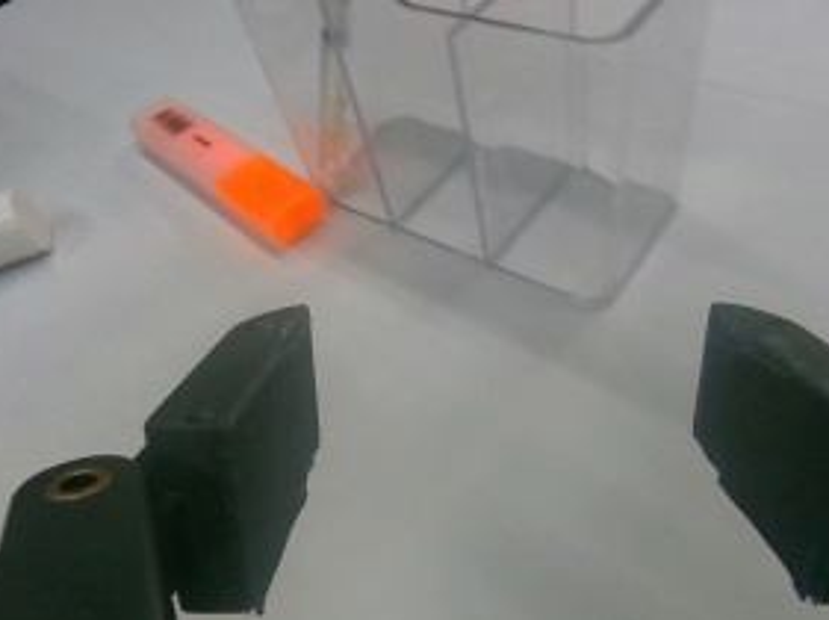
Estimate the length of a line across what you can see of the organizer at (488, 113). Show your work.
True size ≈ 13.0 cm
Edge pixels: (302, 152), (682, 152)
Size in pixels = 682 - 302 = 380 px
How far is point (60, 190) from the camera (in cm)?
28.1
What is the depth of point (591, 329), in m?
0.20
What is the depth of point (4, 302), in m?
0.24
